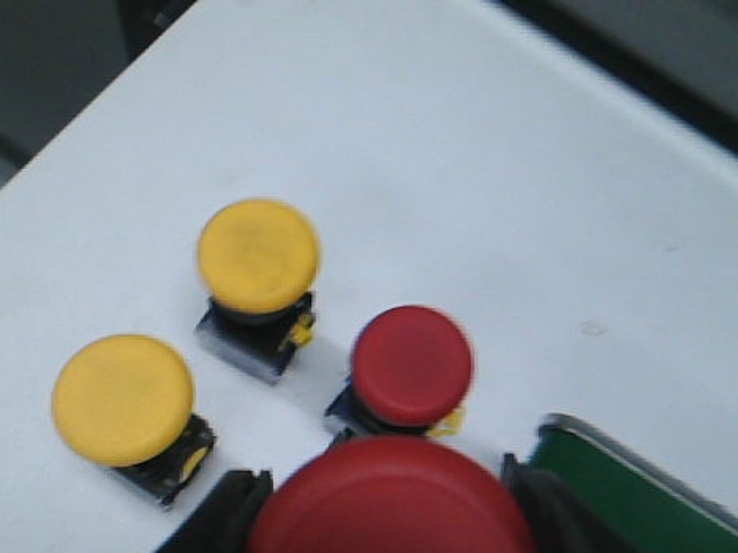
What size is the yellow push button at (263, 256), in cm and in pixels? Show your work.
Actual size ~ 3.7 cm
Endpoints: (198, 256), (318, 256)
Apparent size = 318 - 198 = 120 px
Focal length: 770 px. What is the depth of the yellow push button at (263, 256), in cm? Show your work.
Depth = focal length * actual size / apparent size = 770 * 3.7 / 120 = 23.7 cm
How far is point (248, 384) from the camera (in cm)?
30.4
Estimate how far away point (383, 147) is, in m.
0.35
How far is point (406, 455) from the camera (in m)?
0.10
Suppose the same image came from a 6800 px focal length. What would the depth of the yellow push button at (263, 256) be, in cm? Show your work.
Depth = focal length * actual size / apparent size = 6800 * 3.7 / 120 = 209.7 cm
